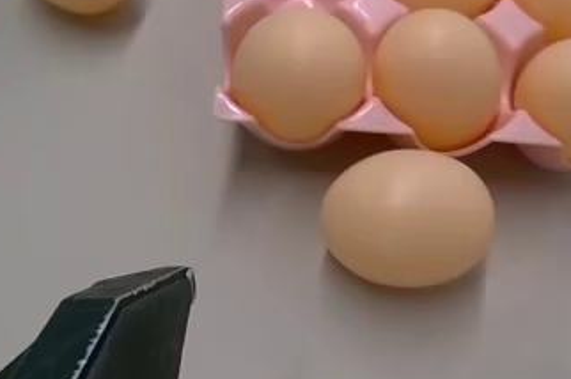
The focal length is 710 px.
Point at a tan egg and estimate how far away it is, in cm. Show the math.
Location: (410, 213)
Edge pixels: (323, 219), (493, 219)
Size in the image = 493 − 323 = 170 px
Actual size ≈ 4.7 cm
Depth = focal length × actual size ÷ size in the image = 710 × 4.7 ÷ 170 = 19.6 cm
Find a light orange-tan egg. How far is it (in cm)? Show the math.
Location: (298, 69)
Edge pixels: (253, 26), (345, 117)
Size in the image = √((345 − 253)² + (117 − 26)²) = 129 px
Actual size ≈ 3.8 cm
Depth = focal length × actual size ÷ size in the image = 710 × 3.8 ÷ 129 = 20.9 cm
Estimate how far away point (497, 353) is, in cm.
19.7
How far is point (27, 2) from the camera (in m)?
0.242
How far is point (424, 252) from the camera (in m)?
0.186
